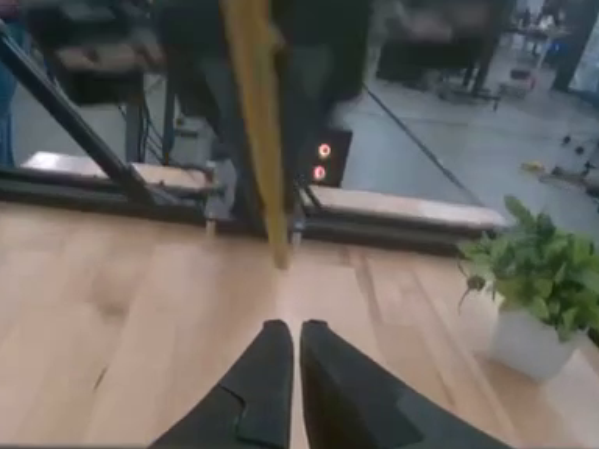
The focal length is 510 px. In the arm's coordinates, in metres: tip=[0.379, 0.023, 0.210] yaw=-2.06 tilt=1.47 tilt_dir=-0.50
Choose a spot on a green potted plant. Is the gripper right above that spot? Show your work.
Green potted plant: pixel (574, 287)
Going straight down, the gripper lands: below the image
Error right in the image ~ 0.258 m
Error up in the image ~ 0.252 m
Image right, in the arm's axes = (cos(yaw), sin(yaw)) = (cos(-2.06), sin(-2.06)) = (-0.470, -0.883)
Image up, in the arm's axes = (-sin(yaw), cos(yaw)) = (0.883, -0.470)
Move = error right * image right + error up * image up = 0.258 * (-0.470, -0.883) + 0.252 * (0.883, -0.470) = (0.101, -0.346) m
Target = tip + move = (0.379, 0.023) + (0.101, -0.346) = (0.480, -0.323) m
Length of the move = sqrt(0.101**2 + (-0.346)**2) = 0.360 m
Lined up (within 0.02 m)? 0.360 >= 0.02, so no
